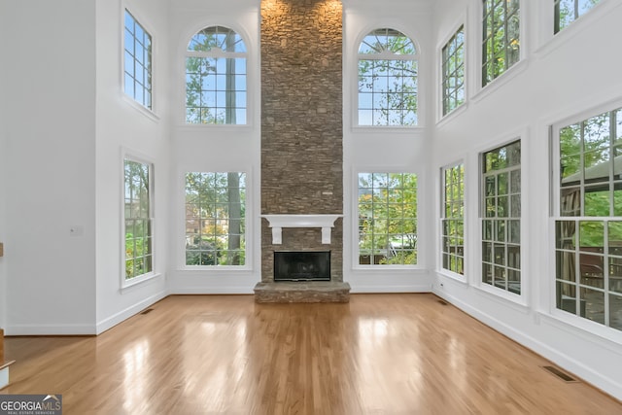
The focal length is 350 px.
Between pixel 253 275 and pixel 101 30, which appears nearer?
pixel 101 30

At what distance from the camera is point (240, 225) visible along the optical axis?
6.44 m

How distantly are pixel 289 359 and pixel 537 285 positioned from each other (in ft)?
8.52

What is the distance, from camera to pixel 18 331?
13.2 ft

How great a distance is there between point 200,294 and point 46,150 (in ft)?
10.9

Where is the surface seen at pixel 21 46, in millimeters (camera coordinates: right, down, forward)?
(-3372, -1881, 4082)

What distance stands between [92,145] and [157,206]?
1.85m

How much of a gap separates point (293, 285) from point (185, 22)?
16.8 ft

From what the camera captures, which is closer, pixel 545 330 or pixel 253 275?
pixel 545 330

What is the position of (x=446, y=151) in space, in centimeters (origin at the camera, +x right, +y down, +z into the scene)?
(225, -94, 582)

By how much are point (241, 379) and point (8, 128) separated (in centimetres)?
391

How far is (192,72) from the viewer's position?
21.4ft

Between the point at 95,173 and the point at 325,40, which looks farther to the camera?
the point at 325,40

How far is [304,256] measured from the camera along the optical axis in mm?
6367

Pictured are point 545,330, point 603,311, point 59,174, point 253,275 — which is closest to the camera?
point 603,311

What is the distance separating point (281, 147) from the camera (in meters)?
6.32

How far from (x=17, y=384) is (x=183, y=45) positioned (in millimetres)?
5658

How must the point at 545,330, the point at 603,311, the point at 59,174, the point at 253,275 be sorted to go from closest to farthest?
the point at 603,311, the point at 545,330, the point at 59,174, the point at 253,275

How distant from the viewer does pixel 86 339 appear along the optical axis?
3943 millimetres

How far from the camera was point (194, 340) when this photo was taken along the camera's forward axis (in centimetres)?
390

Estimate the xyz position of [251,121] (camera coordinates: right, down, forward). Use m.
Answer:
(-1.10, -1.57, 6.43)

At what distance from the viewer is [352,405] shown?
2506mm

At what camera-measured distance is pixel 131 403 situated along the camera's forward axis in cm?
255
